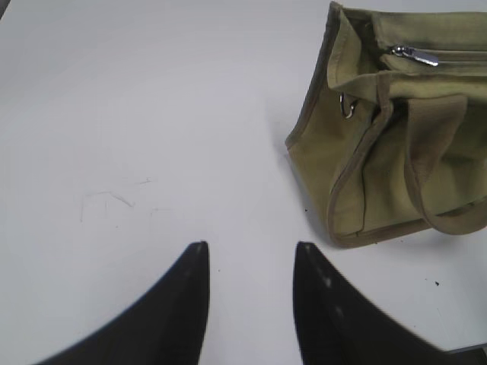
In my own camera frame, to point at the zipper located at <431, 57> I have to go up.
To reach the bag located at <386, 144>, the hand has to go right.
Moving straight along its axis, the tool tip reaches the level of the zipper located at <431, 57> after 22.0 cm.
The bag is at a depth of 32.2 cm.
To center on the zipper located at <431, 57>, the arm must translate right.
